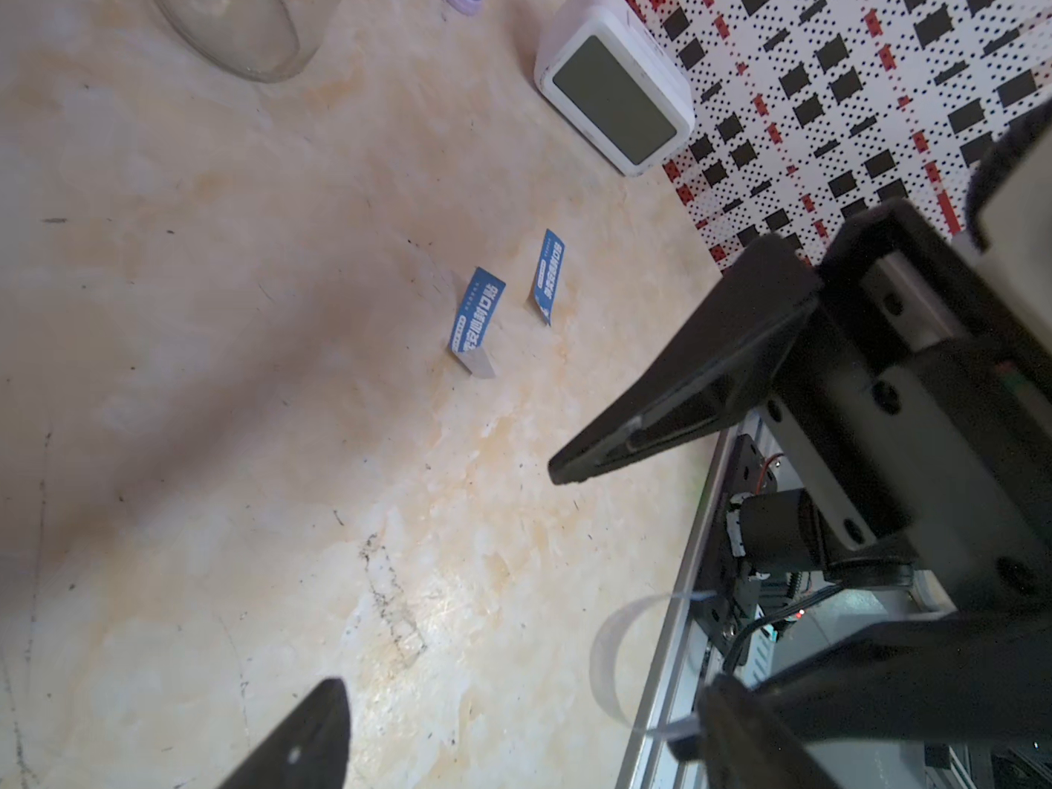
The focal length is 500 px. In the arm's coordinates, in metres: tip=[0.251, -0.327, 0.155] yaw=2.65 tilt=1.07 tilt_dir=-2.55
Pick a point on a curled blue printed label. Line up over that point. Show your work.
Curled blue printed label: at (550, 263)
Spot straight below the gripper: (289, 680)
Error right in the image ≈ 0.136 m
Error up in the image ≈ 0.255 m
Image right, in the arm's axes = (cos(yaw), sin(yaw)) = (cos(2.65), sin(2.65)) = (-0.882, 0.472)
Image up, in the arm's axes = (-sin(yaw), cos(yaw)) = (-0.472, -0.882)
Move = error right × image right + error up × image up = 0.136 × (-0.882, 0.472) + 0.255 × (-0.472, -0.882) = (-0.240, -0.161) m
Goal = tip + move = (0.251, -0.327) + (-0.240, -0.161) = (0.011, -0.488) m
Distance to move = √((-0.240)² + (-0.161)²) = 0.289 m
Already lined up (within 0.02 m)? 0.289 ≥ 0.02, so no
